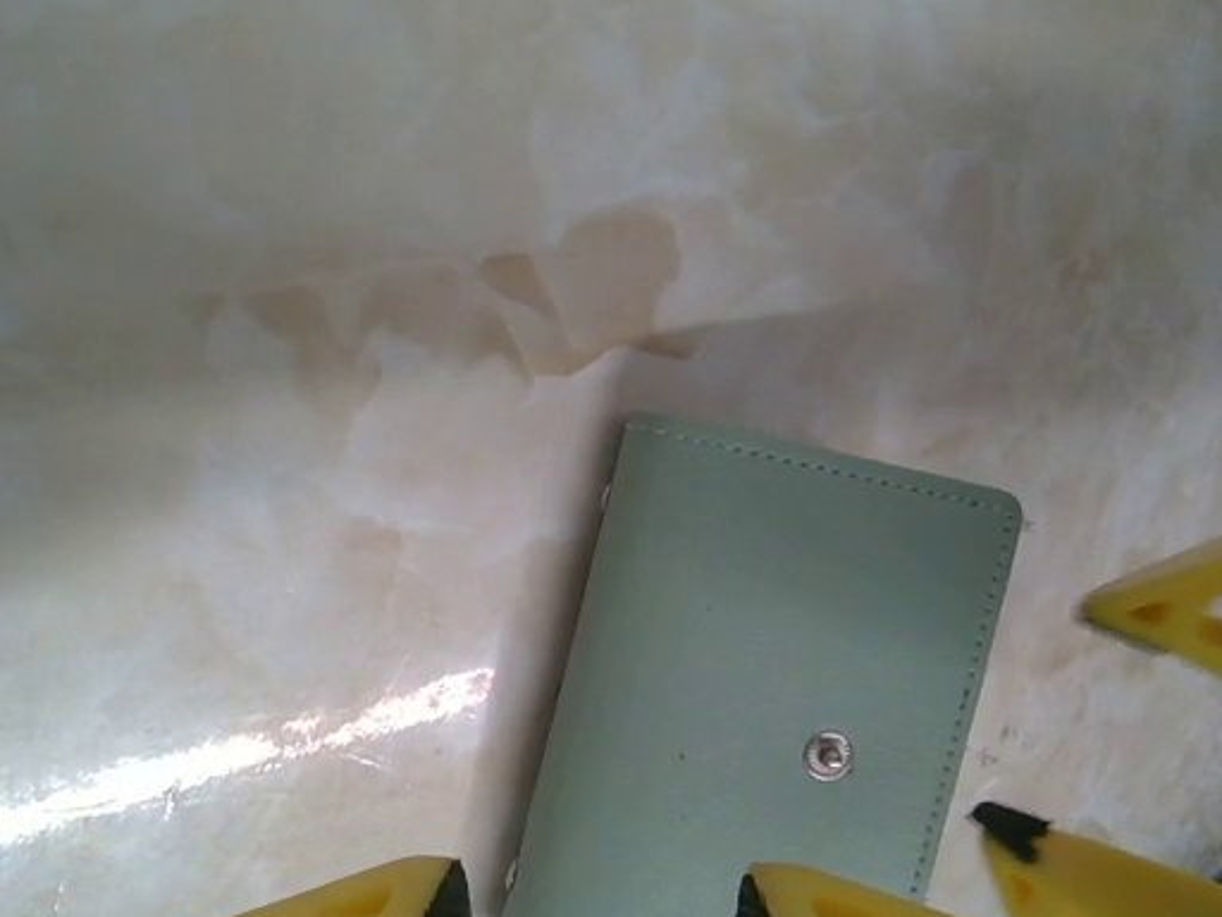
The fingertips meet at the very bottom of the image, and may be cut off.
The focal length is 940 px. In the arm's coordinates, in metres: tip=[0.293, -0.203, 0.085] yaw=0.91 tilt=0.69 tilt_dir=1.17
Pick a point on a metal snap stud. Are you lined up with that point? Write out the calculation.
Metal snap stud: pixel (826, 753)
Going straight down, the gripper lands at: (320, 674)
Error right in the picture ≈ 0.076 m
Error up in the picture ≈ -0.021 m
Picture right, in the arm's axes = (cos(yaw), sin(yaw)) = (cos(0.91), sin(0.91)) = (0.614, 0.790)
Picture up, in the arm's axes = (-sin(yaw), cos(yaw)) = (-0.790, 0.614)
Move = error right × picture right + error up × picture up = 0.076 × (0.614, 0.790) + (-0.021) × (-0.790, 0.614) = (0.063, 0.047) m
New position = tip + move = (0.293, -0.203) + (0.063, 0.047) = (0.356, -0.156) m
Length of the move = √(0.063² + 0.047²) = 0.079 m
Lined up (within 0.02 m)? 0.079 ≥ 0.02, so no
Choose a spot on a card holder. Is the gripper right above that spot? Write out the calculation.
Card holder: pixel (774, 693)
Going straight down, the gripper lands at: (320, 674)
Error right in the picture ≈ 0.068 m
Error up in the picture ≈ -0.009 m
Picture right, in the arm's axes = (cos(yaw), sin(yaw)) = (cos(0.91), sin(0.91)) = (0.614, 0.790)
Picture up, in the arm's axes = (-sin(yaw), cos(yaw)) = (-0.790, 0.614)
Move = error right × picture right + error up × picture up = 0.068 × (0.614, 0.790) + (-0.009) × (-0.790, 0.614) = (0.049, 0.048) m
New position = tip + move = (0.293, -0.203) + (0.049, 0.048) = (0.342, -0.155) m
Length of the move = √(0.049² + 0.048²) = 0.069 m
Lined up (within 0.02 m)? 0.069 ≥ 0.02, so no
